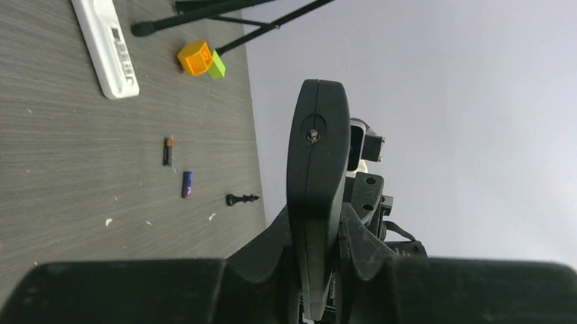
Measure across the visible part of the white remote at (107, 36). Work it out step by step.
Actual size ≈ 4.0 cm
Opposite edges: (86, 44), (121, 32)
Size in pixels = √((121 − 86)² + (44 − 32)²) = 37 px
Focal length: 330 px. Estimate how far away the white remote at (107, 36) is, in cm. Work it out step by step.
Distance from the camera = focal length × actual size / size in pixels = 330 × 4.0 / 37 = 35.7 cm
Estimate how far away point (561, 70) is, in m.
0.791
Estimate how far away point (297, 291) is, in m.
0.102
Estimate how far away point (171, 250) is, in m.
0.457
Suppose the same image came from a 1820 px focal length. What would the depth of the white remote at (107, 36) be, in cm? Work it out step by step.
Distance from the camera = focal length × actual size / size in pixels = 1820 × 4.0 / 37 = 196.8 cm
